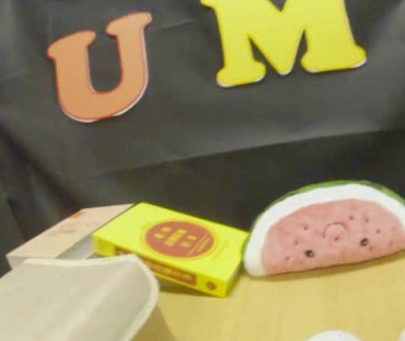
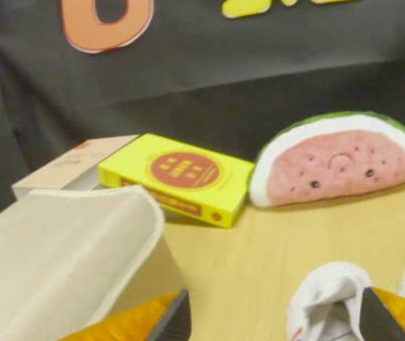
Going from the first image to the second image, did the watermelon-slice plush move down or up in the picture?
Up.
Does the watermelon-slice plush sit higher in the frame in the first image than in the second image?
No.
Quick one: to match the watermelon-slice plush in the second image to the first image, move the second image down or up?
Down.
